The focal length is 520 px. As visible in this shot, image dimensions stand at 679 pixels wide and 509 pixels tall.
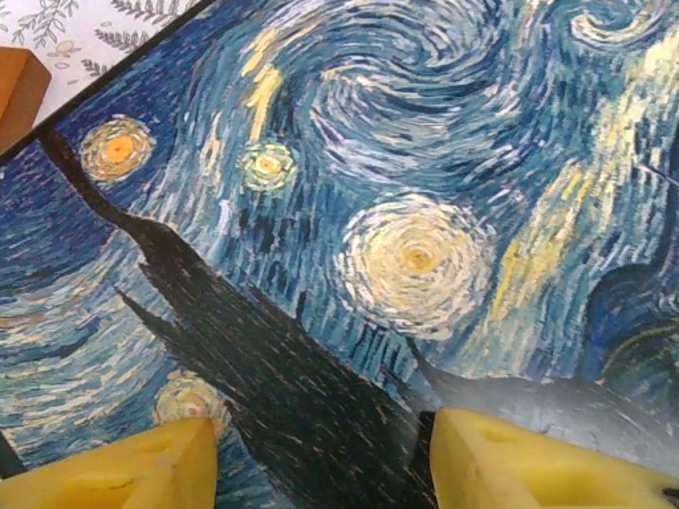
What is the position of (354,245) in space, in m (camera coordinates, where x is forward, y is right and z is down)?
(0.116, 0.003, -0.002)

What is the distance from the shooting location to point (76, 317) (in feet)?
0.36

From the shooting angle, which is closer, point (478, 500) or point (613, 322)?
point (478, 500)

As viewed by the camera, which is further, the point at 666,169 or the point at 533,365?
the point at 666,169

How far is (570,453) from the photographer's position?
0.07 metres

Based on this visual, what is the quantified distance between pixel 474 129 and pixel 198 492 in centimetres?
10.2

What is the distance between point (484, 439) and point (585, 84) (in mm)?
101

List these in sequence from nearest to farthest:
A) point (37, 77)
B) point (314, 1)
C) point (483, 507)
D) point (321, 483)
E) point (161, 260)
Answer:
1. point (483, 507)
2. point (321, 483)
3. point (161, 260)
4. point (314, 1)
5. point (37, 77)

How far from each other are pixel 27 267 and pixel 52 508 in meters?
0.07

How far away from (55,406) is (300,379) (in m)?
0.05

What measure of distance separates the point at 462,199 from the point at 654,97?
5.9cm

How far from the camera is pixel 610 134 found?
12.8 centimetres

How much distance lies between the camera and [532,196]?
12.0cm

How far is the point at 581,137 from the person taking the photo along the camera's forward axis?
0.13m

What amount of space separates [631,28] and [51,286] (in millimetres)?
165

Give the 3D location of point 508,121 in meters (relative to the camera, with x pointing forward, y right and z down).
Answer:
(0.131, 0.042, -0.034)

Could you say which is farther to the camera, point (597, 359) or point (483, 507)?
point (597, 359)

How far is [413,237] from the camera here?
116mm

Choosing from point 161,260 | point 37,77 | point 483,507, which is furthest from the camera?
point 37,77

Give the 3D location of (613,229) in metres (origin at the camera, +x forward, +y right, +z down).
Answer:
(0.115, 0.060, -0.005)

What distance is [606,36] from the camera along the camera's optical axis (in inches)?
5.64

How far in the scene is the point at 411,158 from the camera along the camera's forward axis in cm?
12.7

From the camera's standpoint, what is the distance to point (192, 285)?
11.4cm
